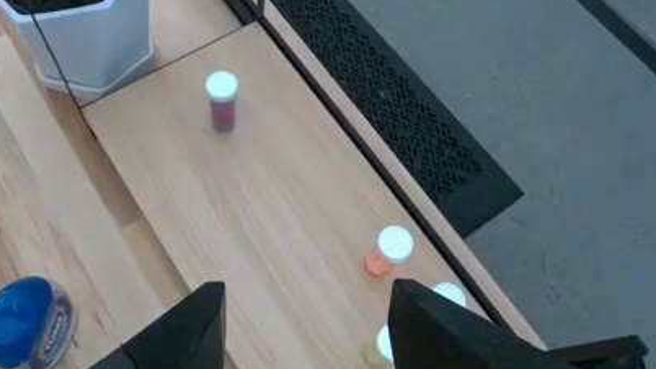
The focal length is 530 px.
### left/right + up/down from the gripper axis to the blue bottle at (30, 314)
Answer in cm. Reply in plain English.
The in-plane displacement from the gripper axis to the blue bottle at (30, 314) amounts to 18cm left and 15cm down.

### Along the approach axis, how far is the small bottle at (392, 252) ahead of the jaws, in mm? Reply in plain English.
Ignoring sideways offset, the small bottle at (392, 252) is ahead of the fingertips along the gripper's pointing direction by 266mm.

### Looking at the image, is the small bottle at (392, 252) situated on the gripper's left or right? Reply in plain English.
The small bottle at (392, 252) is positioned to the gripper's right.

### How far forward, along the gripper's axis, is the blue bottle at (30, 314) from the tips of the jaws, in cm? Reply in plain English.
The axial distance from the jaws to the blue bottle at (30, 314) is 24cm.

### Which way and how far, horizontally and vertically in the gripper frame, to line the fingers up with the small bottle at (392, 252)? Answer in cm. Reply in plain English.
The sideways and vertical offset from the gripper's axis to the small bottle at (392, 252) is 9cm right and 11cm down.

